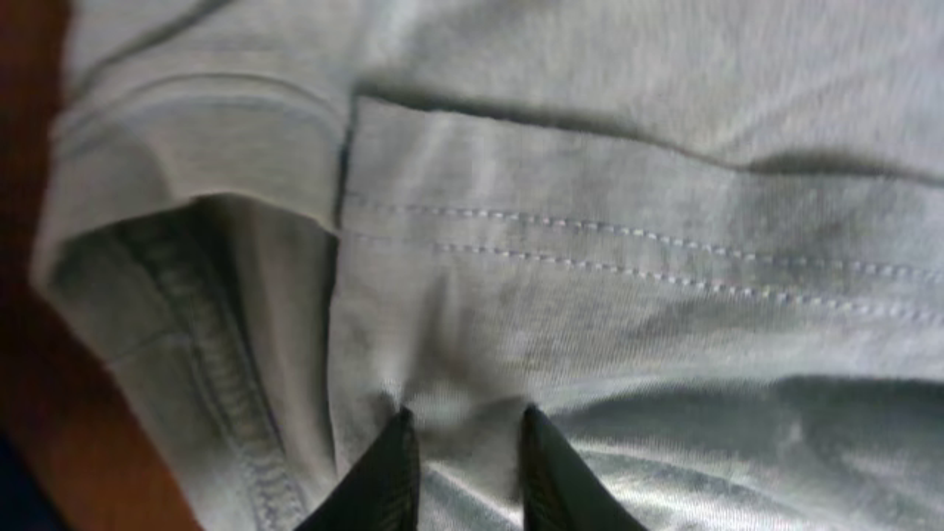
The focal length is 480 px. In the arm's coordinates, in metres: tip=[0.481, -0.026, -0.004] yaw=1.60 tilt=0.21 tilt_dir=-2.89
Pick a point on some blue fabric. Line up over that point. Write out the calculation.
Blue fabric: pixel (620, 280)
Where the gripper would land: (470, 415)
Error right in the picture ≈ 0.030 m
Error up in the picture ≈ 0.031 m
Picture right, in the arm's axes = (cos(yaw), sin(yaw)) = (cos(1.60), sin(1.60)) = (-0.029, 1.000)
Picture up, in the arm's axes = (-sin(yaw), cos(yaw)) = (-1.000, -0.029)
Move = error right · picture right + error up · picture up = 0.030 · (-0.029, 1.000) + 0.031 · (-1.000, -0.029) = (-0.032, 0.029) m
Goal = tip + move = (0.481, -0.026) + (-0.032, 0.029) = (0.449, 0.003) m
Distance to move = √((-0.032)² + 0.029²) = 0.043 m
Lined up before moving (within 0.02 m)? 0.043 ≥ 0.02, so no
